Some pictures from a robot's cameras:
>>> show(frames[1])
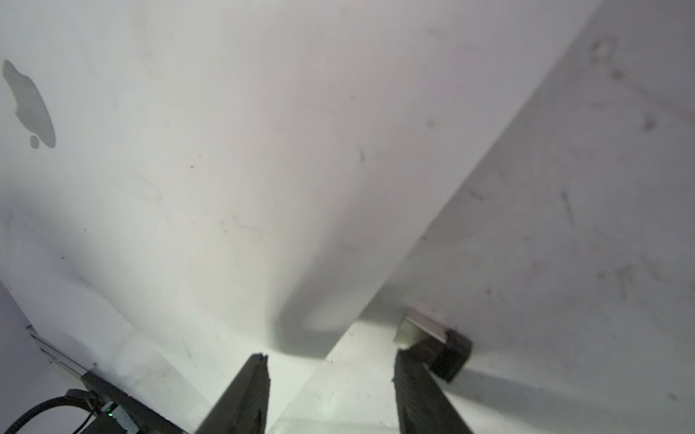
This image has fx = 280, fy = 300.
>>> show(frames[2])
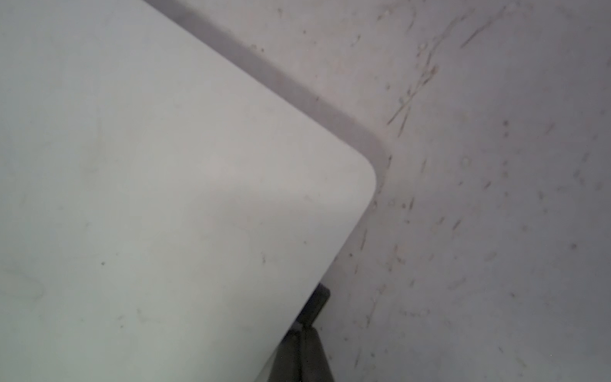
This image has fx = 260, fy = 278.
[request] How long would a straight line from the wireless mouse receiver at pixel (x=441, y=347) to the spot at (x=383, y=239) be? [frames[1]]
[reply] The distance is about 4.4 centimeters.
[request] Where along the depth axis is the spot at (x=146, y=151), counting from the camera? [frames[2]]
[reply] Around 8.3 centimeters.
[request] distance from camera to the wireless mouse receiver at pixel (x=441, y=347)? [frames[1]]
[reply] Looks like 8.9 centimeters.
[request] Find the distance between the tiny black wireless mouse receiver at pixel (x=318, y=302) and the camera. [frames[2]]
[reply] Close to 9.4 centimeters.
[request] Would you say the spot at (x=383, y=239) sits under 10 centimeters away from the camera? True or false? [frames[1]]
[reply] True.
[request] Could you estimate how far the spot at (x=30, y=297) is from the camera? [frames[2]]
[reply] The depth is 8.6 centimeters.
